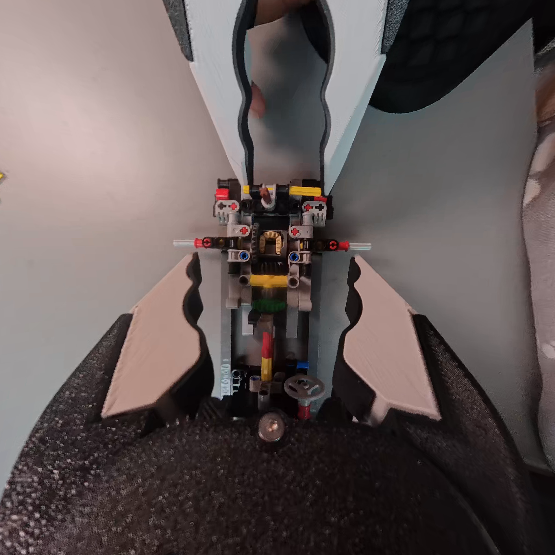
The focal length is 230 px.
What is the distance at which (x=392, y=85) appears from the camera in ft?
0.490

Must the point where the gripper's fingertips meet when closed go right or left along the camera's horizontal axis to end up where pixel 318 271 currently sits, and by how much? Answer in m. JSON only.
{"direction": "right", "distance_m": 0.030}

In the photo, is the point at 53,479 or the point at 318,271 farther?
the point at 318,271

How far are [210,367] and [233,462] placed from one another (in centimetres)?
3.0

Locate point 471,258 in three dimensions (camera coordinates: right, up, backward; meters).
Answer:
(0.142, 0.014, -0.171)

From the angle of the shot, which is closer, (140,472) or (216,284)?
(140,472)

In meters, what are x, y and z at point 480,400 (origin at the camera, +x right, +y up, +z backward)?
(0.053, -0.032, -0.061)

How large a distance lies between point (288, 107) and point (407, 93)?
0.078m

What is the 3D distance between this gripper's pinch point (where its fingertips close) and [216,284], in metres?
0.058

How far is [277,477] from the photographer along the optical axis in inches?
1.75

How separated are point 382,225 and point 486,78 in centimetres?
12.0

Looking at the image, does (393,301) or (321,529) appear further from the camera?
(393,301)

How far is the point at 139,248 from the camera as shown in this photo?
0.181m

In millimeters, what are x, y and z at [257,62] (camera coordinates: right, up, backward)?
(-15, 154, -166)

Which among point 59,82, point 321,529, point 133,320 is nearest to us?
point 321,529

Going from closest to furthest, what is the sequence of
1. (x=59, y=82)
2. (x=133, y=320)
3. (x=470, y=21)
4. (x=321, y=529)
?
(x=321, y=529) → (x=133, y=320) → (x=470, y=21) → (x=59, y=82)

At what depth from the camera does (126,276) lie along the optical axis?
0.183 metres

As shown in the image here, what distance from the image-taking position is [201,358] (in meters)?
0.071

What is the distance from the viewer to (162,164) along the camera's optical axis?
0.175 metres

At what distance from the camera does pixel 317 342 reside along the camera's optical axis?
6.71 inches

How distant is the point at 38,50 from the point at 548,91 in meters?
0.368

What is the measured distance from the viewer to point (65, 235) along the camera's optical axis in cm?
18.2

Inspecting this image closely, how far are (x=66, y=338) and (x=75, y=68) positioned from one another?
0.205m

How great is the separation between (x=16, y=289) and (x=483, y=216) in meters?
0.363

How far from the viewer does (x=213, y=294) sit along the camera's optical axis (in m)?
0.182

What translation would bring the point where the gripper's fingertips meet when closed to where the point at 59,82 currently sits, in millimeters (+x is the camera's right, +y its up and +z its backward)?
(-162, 130, -20)

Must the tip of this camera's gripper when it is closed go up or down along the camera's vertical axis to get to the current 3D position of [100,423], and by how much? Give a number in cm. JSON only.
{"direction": "down", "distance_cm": 4.9}
